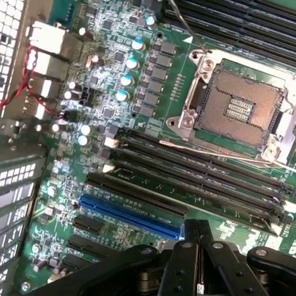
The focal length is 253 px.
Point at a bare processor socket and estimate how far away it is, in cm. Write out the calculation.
Pixel: (241, 106)
Opposite edges: (204, 97), (275, 120)
Apparent size = sqrt((275 - 204)**2 + (120 - 97)**2) = 75 px
True size ~ 5.9 cm
Distance from the camera = focal length * true size / apparent size = 253 * 5.9 / 75 = 19.9 cm
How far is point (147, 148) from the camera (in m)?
0.21
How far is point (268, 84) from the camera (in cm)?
19.5
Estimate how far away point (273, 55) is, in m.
0.19
